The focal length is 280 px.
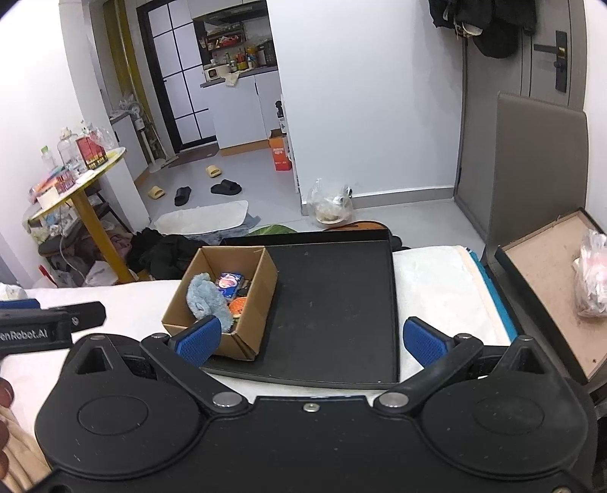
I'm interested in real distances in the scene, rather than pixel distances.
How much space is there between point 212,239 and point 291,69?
0.96 meters

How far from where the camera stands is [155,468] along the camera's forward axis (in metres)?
0.03

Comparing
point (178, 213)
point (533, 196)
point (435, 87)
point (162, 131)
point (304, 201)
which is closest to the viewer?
point (533, 196)

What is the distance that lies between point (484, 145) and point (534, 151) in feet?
2.37

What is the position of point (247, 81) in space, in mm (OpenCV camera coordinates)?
(-531, -1407, 1995)

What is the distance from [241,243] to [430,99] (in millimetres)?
1118

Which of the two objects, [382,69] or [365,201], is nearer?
[382,69]

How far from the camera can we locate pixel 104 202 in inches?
49.24

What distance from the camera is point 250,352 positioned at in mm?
431

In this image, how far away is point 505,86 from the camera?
0.76 m

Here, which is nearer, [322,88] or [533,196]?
[533,196]

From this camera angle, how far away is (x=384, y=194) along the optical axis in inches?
57.14

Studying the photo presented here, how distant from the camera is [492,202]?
52.8 cm

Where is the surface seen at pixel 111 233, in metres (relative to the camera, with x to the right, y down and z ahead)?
(-1.184, -0.110, 1.365)

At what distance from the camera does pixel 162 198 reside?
199.9cm

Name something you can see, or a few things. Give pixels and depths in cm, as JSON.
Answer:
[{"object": "box", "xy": [227, 299], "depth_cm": 52.0}]

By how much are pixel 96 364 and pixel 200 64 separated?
119.69 inches

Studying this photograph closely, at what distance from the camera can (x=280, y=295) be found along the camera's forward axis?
0.54m
